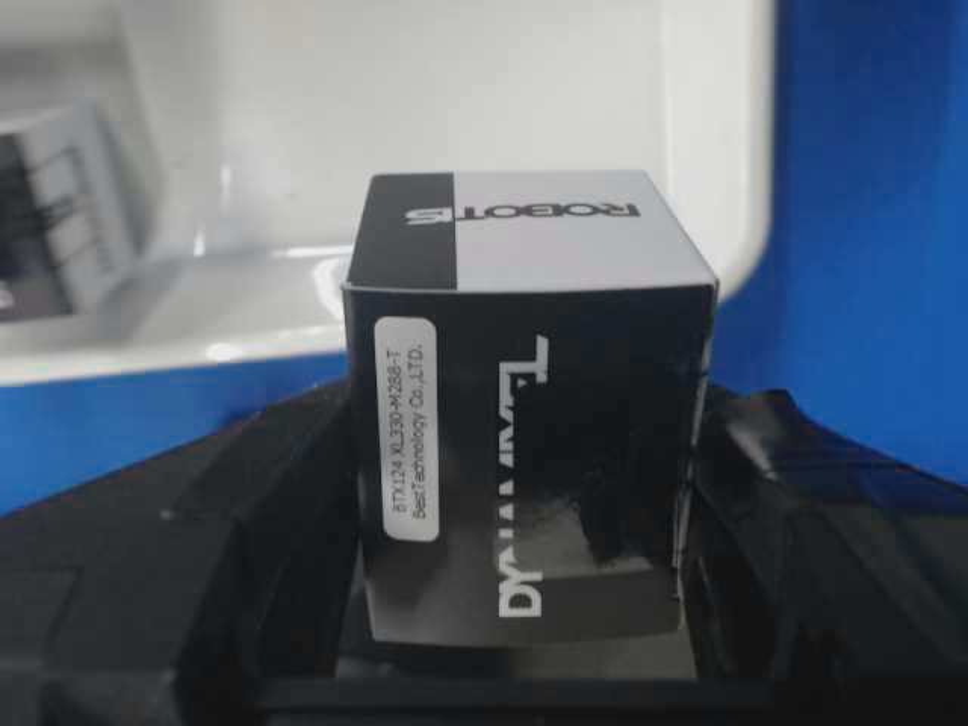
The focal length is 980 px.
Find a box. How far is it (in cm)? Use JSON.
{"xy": [530, 310], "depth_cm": 11.7}
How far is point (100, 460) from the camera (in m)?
0.386
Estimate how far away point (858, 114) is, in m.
0.331
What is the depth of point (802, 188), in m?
0.342
